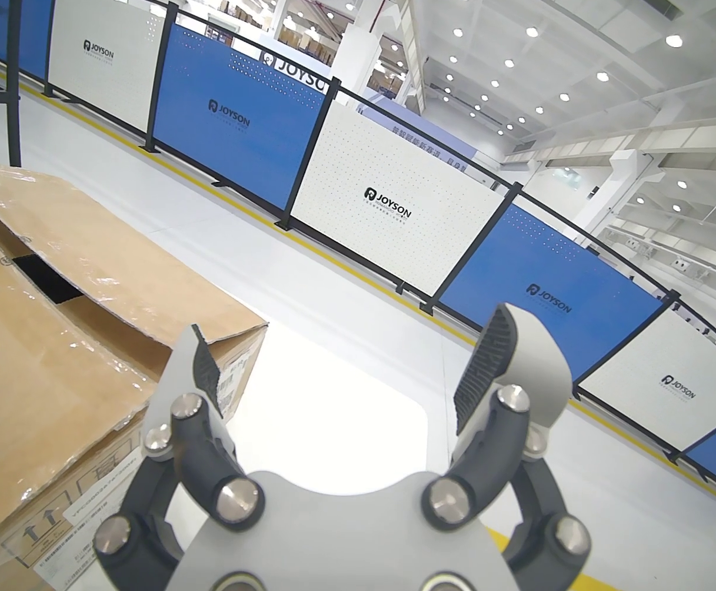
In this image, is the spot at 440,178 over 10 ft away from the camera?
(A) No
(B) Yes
A
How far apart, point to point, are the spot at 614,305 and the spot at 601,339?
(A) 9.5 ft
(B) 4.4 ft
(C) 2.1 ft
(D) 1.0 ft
D
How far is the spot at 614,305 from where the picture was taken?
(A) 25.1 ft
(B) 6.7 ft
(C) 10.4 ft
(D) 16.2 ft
B
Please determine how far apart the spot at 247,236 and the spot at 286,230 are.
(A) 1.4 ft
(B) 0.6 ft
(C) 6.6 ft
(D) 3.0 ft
A
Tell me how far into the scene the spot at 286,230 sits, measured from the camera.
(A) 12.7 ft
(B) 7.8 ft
B
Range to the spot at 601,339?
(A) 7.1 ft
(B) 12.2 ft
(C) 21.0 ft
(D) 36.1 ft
A
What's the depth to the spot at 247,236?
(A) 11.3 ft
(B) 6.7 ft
B
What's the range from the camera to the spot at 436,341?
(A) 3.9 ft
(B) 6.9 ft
B
